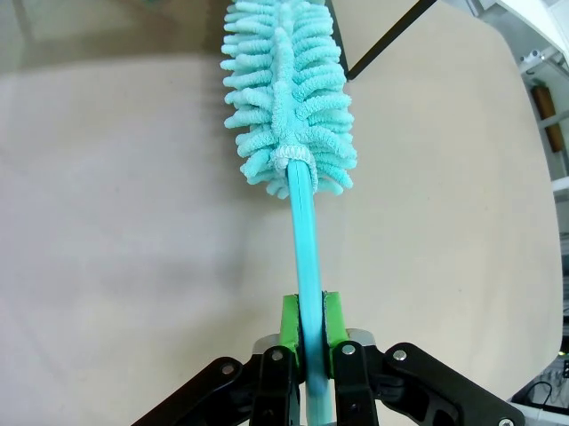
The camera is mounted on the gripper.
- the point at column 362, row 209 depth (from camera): 27.3 centimetres
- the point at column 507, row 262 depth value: 34.0 centimetres
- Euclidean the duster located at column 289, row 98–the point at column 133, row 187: 13.5 centimetres
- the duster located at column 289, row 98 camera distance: 14.2 centimetres
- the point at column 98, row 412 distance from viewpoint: 17.7 centimetres
